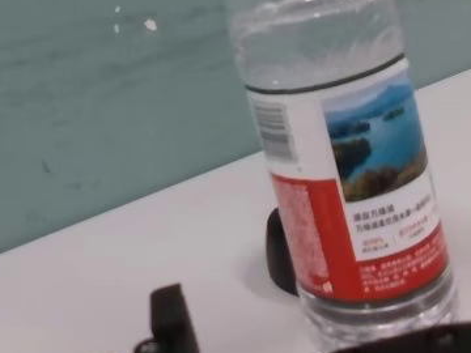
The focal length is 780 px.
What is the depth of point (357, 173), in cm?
29.0
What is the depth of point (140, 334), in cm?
40.4
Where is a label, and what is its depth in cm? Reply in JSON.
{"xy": [343, 141], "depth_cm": 28.8}
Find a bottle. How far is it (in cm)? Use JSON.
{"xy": [313, 18], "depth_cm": 27.9}
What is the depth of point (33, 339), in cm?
42.9
